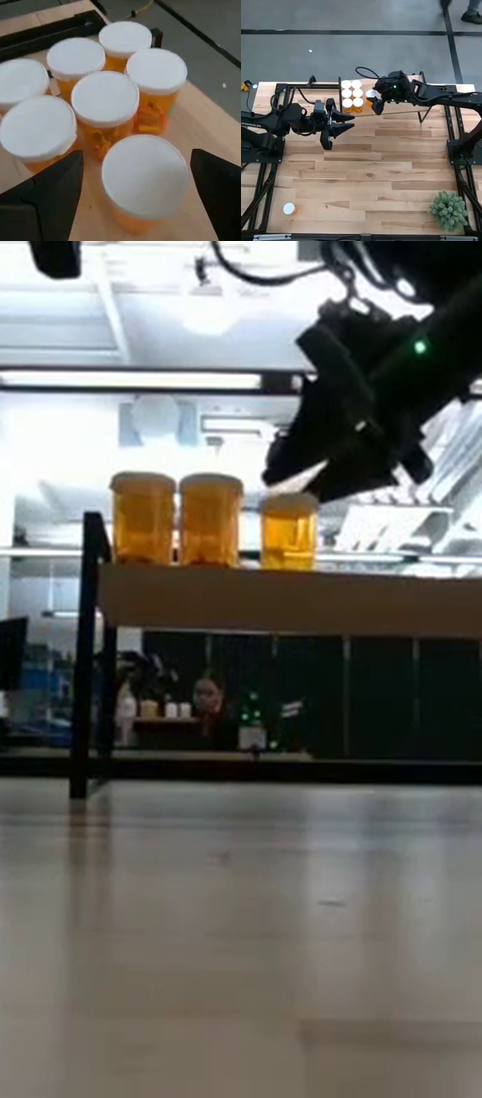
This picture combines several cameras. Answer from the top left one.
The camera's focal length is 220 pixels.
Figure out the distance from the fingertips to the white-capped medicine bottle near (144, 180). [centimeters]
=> 1.1
